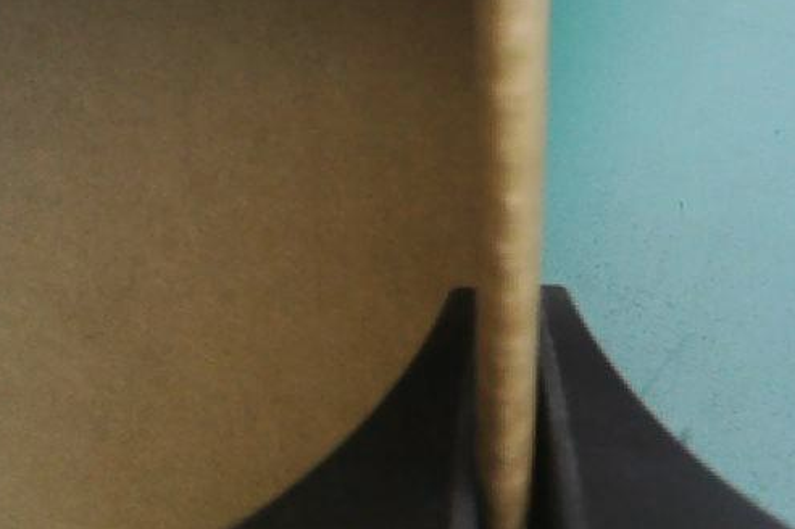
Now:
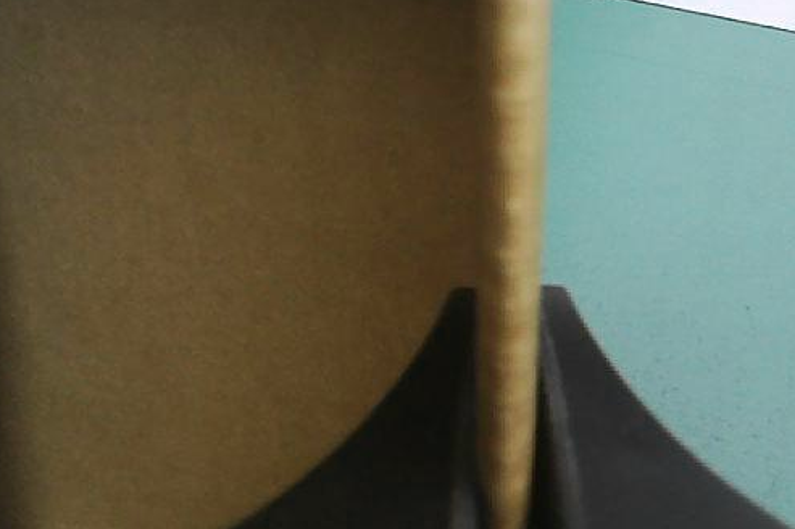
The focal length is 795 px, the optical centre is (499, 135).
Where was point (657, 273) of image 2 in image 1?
[606, 170]
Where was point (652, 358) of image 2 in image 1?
[591, 238]
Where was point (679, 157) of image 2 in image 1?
[641, 75]
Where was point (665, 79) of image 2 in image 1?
[638, 9]
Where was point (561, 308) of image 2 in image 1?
on the gripper
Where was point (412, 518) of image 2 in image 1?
on the gripper
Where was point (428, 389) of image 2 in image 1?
on the gripper
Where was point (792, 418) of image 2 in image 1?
[706, 292]
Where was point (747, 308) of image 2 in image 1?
[681, 202]
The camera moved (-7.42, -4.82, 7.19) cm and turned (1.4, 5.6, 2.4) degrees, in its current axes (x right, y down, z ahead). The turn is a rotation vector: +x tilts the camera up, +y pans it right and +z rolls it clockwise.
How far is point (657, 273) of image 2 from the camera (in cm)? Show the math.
Same point in image 1: (606, 170)
Lens distortion: small
Without the rotation = (606, 170) rotated by (-1.4, -5.6, -2.4) degrees = (530, 186)
Disparity in x = 530 - 657 = -127 px
Pixels from centre = 530 - 499 = 31 px
Depth = (focal length * move right - pixels from centre * move ahead) / disparity = (795 * (-7.42) - 31 * 7.19) / (-127) = (-5898.9 - 222.89) / (-127) = -6121.79 / (-127) = 48.2 cm
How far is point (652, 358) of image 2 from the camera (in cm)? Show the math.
Same point in image 1: (591, 238)
Lens distortion: small
Without the rotation = (591, 238) rotated by (-1.4, -5.6, -2.4) degrees = (518, 255)
Disparity in x = 518 - 652 = -134 px
Pixels from centre = 518 - 499 = 19 px
Depth = (focal length * move right - pixels from centre * move ahead) / disparity = (795 * (-7.42) - 19 * 7.19) / (-134) = (-5898.9 - 136.61) / (-134) = -6035.51 / (-134) = 45.0 cm
